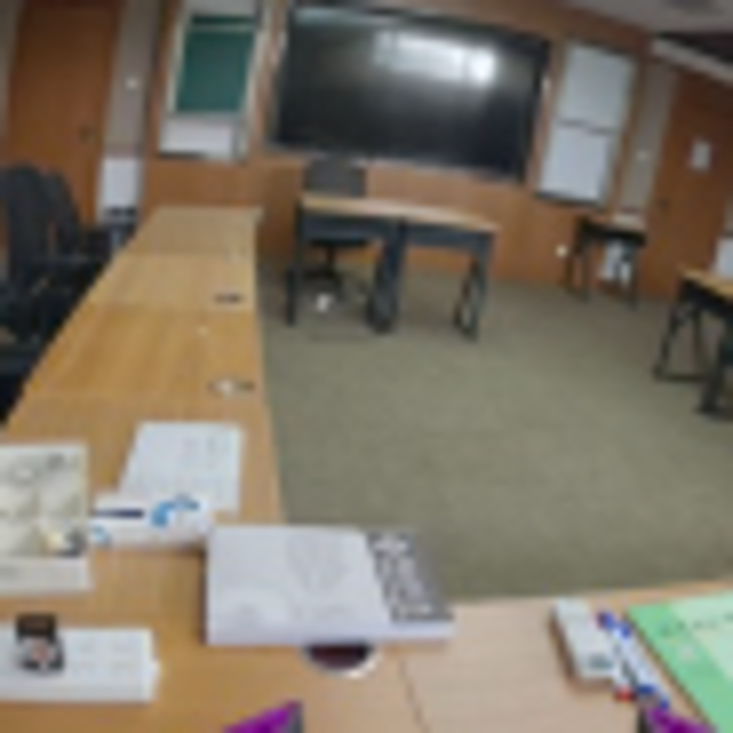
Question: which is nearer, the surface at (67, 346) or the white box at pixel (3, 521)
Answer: the white box at pixel (3, 521)

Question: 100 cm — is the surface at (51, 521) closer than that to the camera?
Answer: yep

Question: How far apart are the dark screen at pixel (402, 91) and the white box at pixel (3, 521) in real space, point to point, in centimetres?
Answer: ~544.5 cm

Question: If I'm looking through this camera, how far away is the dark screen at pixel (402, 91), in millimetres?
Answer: ~5541 mm

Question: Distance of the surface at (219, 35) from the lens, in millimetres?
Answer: ~5086 mm

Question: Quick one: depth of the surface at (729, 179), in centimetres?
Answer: ~655.9 cm

